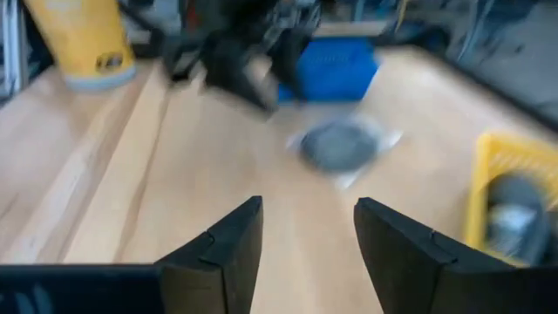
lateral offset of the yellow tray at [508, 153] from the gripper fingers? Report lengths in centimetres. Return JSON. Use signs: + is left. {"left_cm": -19.0}
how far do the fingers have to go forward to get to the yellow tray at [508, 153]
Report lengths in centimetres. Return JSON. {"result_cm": 14.1}
